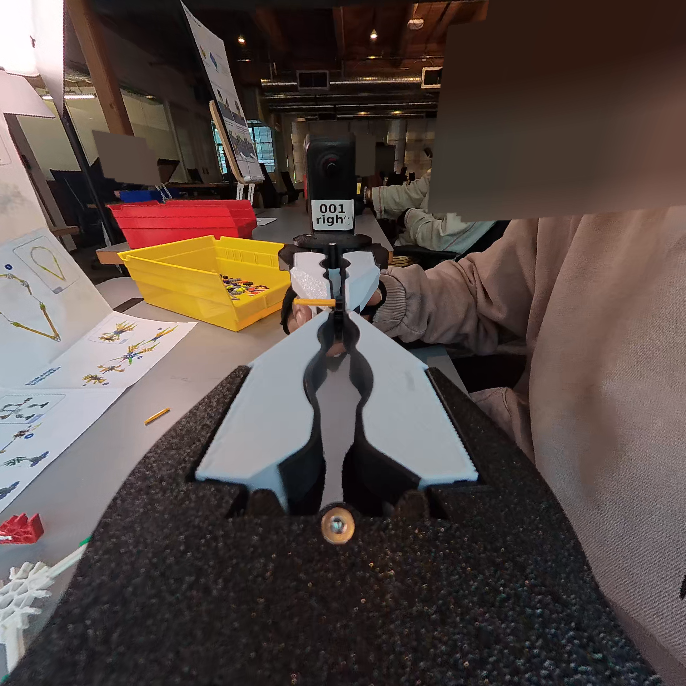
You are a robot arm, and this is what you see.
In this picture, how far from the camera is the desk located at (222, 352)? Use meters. about 0.422m
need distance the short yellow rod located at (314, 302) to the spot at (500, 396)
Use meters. about 0.274m
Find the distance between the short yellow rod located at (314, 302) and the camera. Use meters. about 0.153m
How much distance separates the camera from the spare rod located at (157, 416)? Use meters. about 0.309m
